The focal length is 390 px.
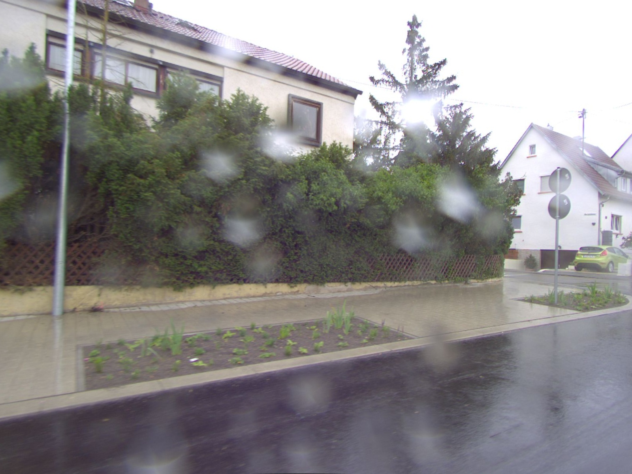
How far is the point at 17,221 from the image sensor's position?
6487 millimetres

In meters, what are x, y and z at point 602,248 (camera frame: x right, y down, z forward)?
(15.63, 0.61, 21.83)

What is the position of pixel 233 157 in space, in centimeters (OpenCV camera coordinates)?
(-176, -163, 823)

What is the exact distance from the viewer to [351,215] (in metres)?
9.55

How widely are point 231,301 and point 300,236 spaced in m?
2.16

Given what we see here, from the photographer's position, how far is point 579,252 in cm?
2235

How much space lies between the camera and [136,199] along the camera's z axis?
6873 millimetres

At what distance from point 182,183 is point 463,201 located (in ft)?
26.1

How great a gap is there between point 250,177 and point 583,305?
7938 mm

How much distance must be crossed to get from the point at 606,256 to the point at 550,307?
16100 mm

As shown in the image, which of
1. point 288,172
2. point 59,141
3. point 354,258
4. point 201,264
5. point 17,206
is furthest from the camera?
point 354,258

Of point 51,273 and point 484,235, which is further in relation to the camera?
point 484,235

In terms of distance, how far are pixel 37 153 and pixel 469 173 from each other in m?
11.5

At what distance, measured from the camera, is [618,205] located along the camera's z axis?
28.2 metres

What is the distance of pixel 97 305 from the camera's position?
23.6 feet

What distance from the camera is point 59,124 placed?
22.0 ft

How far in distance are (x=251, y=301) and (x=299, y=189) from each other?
8.99 ft

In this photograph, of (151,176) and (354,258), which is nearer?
(151,176)

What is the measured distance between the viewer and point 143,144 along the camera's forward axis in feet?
22.2

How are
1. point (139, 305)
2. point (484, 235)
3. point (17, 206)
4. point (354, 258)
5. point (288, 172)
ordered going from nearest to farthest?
point (17, 206)
point (139, 305)
point (288, 172)
point (354, 258)
point (484, 235)

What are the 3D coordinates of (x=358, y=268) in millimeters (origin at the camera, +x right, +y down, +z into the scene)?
(1146, 830, 10538)

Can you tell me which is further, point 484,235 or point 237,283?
point 484,235

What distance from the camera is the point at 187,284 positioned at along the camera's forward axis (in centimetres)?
818
